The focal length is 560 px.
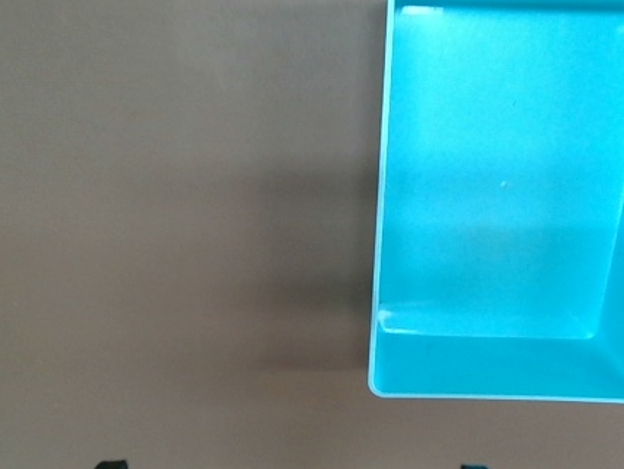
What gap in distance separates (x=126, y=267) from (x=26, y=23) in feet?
0.73

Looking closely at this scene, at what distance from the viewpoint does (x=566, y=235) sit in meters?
0.51

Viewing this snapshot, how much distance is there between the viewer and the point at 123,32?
48.8cm

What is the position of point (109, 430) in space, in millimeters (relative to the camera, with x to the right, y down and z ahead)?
(-217, 210, 592)

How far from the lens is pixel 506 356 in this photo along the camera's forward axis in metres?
0.51

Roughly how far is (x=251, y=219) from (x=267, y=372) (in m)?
0.16

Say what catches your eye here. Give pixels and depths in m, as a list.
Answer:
- brown table (116, 187): 0.523 m
- blue box (521, 201): 0.505 m

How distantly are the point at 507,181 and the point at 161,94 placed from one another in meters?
0.31

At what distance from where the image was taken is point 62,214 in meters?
0.53

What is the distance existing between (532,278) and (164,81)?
379mm

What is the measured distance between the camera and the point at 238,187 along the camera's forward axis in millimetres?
517

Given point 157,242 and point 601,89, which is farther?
point 157,242

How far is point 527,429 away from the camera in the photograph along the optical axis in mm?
568

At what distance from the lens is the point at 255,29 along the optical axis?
18.96 inches

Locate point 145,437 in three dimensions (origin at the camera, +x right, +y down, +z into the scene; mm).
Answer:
(-178, 218, 592)

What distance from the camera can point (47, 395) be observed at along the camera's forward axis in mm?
584

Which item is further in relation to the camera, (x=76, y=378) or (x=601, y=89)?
(x=76, y=378)

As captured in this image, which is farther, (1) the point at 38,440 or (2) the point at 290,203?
(1) the point at 38,440
